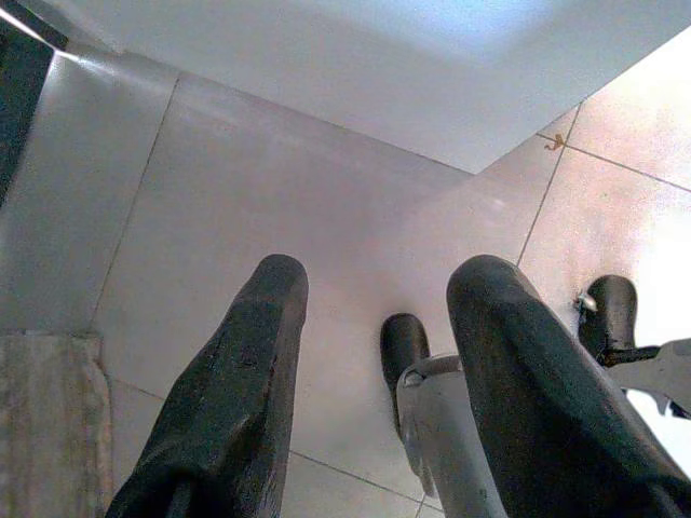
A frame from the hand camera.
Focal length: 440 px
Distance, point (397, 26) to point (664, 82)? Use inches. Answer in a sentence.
Point (397, 26) and point (664, 82) are 21.2 inches apart.

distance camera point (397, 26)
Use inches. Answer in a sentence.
The camera is separated from point (397, 26) by 12.5 inches.

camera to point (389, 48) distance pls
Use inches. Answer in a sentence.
Along the camera's viewing axis, point (389, 48) is 13.9 inches out.

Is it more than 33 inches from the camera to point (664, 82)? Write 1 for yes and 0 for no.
0

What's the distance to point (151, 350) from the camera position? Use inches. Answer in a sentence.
In camera coordinates, point (151, 350) has a depth of 26.0 inches.

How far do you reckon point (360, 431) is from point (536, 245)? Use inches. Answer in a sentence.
From point (360, 431) to point (536, 245) it is 14.7 inches.

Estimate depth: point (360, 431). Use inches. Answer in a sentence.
The camera's distance to point (360, 431) comes out to 25.4 inches.

